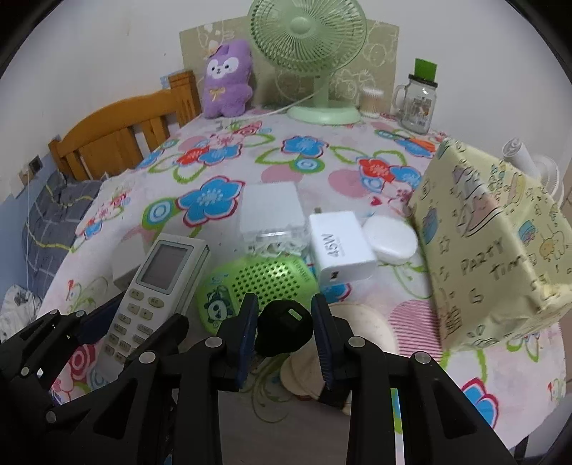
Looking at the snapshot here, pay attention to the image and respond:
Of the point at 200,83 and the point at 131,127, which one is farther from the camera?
the point at 131,127

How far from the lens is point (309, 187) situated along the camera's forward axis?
0.25 metres

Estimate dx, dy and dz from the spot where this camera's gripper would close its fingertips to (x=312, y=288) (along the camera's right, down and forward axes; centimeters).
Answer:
(2.0, -0.5, 3.0)

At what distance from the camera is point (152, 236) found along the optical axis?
0.21 metres

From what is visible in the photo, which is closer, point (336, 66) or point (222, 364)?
point (222, 364)

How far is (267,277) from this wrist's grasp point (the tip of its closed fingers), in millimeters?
42

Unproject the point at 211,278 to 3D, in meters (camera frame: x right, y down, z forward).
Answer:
(-0.058, 0.027, 0.168)

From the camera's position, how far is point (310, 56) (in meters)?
0.27

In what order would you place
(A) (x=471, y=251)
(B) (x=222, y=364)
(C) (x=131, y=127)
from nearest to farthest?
(B) (x=222, y=364), (A) (x=471, y=251), (C) (x=131, y=127)

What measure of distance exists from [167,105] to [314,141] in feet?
1.63

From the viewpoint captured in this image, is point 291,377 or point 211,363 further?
point 291,377

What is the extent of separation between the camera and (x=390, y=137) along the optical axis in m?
0.36

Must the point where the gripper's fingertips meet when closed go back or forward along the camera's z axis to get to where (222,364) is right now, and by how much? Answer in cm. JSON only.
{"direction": "back", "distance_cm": 6.0}

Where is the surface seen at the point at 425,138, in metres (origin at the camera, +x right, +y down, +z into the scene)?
(0.324, -0.246, 0.386)

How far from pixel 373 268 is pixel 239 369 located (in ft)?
0.42

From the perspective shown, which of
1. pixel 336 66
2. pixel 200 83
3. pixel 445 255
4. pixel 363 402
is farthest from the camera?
pixel 200 83

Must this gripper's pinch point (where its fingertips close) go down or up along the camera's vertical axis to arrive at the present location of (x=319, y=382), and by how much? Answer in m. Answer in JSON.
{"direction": "down", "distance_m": 0.047}

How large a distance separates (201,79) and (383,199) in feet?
1.98

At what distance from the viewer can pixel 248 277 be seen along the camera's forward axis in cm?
16.7

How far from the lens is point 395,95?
0.45 metres

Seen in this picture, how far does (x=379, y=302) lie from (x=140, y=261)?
0.20m

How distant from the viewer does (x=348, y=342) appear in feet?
0.25

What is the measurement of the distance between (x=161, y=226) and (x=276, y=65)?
14.06 inches

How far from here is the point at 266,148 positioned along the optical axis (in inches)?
12.93

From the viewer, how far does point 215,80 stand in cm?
40.1

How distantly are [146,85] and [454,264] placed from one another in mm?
844

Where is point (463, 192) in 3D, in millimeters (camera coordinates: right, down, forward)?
(125, -37, 113)
